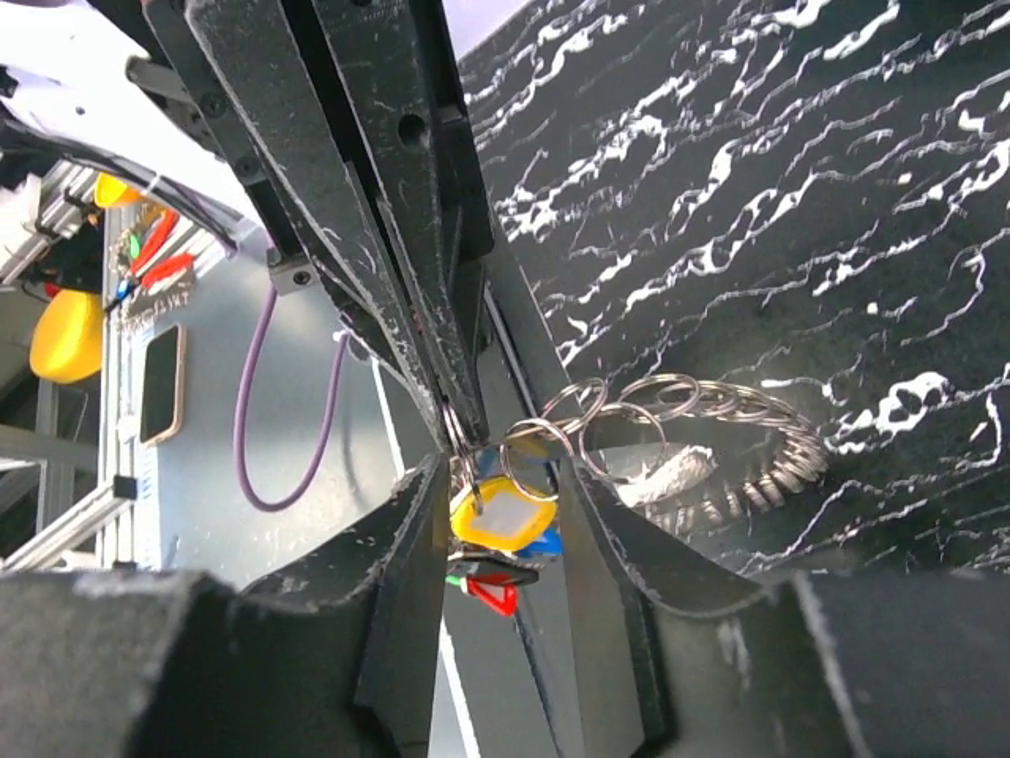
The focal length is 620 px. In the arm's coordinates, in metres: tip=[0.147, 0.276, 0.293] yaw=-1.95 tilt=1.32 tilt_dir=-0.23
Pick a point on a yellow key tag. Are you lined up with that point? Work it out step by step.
Yellow key tag: pixel (513, 520)
Going straight down, the gripper lands at: (742, 577)
Gap right in the picture ≈ -0.010 m
Gap up in the picture ≈ -0.008 m (measured parallel to the ground, though from here the point appears above the landing spot)
Picture right, in the arm's axes = (cos(yaw), sin(yaw)) = (cos(-1.95), sin(-1.95)) = (-0.370, -0.929)
Picture up, in the arm's axes = (-sin(yaw), cos(yaw)) = (0.929, -0.370)
Move = gap right * picture right + gap up * picture up = -0.010 * (-0.370, -0.929) + (-0.008) * (0.929, -0.370) = (-0.004, 0.012) m
Goal = tip + move = (0.147, 0.276) + (-0.004, 0.012) = (0.143, 0.288) m
Length of the move = sqrt((-0.004)^2 + 0.012^2) = 0.013 m
Lined up (within 0.02 m)? 0.013 < 0.02, so yes
